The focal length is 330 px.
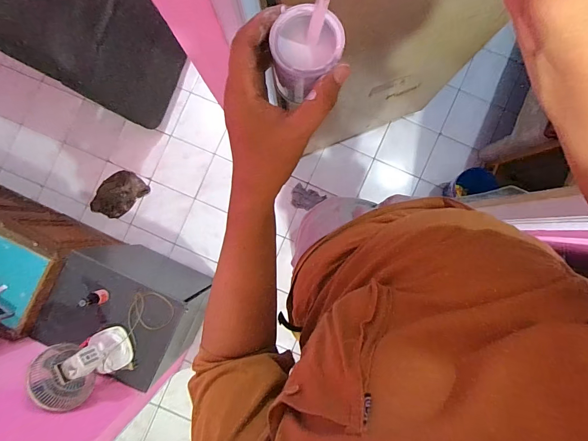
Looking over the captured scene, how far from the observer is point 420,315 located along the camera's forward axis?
28.7 cm

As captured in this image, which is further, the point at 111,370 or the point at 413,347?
the point at 111,370

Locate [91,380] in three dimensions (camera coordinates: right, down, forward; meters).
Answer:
(-0.869, 0.686, 1.439)

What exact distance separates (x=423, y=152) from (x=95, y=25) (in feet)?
6.417

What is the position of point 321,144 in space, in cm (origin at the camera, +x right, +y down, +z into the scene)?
(17.3, -48.0, 205.9)

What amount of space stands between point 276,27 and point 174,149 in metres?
2.056

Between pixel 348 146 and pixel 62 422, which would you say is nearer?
pixel 62 422

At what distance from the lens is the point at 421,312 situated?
0.951 feet

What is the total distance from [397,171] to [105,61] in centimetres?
181.0

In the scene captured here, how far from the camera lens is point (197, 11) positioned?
0.644 meters

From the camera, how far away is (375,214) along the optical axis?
51.7 centimetres

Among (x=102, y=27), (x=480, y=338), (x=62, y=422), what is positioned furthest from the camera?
(x=102, y=27)

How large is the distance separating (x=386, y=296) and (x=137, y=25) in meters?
2.012

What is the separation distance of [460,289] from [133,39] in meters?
2.081

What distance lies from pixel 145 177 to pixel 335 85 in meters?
2.151

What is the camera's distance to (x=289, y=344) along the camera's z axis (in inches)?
17.93

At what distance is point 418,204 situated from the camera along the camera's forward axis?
521 millimetres

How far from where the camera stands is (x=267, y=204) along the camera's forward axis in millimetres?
316

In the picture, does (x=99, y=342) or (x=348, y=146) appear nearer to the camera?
(x=99, y=342)

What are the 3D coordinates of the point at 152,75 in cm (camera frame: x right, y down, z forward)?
(-83.5, -85.9, 192.2)

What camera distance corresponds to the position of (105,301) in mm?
1550

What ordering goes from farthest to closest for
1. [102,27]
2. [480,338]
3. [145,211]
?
[145,211]
[102,27]
[480,338]

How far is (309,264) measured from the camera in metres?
0.507
